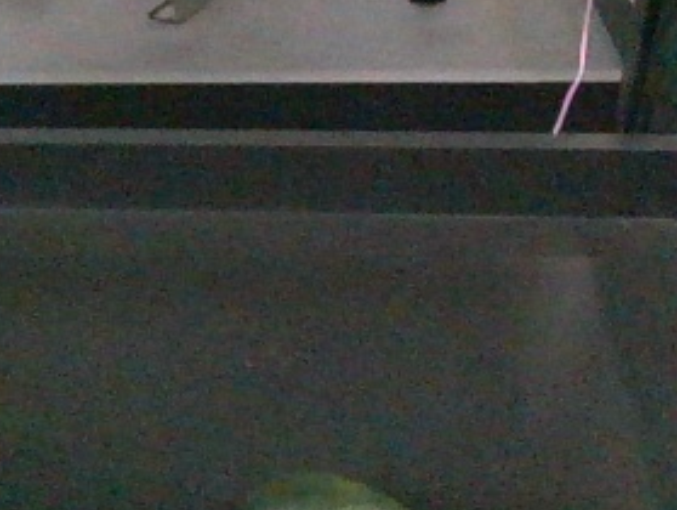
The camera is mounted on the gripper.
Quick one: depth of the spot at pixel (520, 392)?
683 mm.
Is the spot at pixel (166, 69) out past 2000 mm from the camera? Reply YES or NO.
NO.
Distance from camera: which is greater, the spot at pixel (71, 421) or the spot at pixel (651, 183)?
The spot at pixel (651, 183).
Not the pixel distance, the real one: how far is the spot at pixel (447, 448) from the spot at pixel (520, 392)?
79 mm.
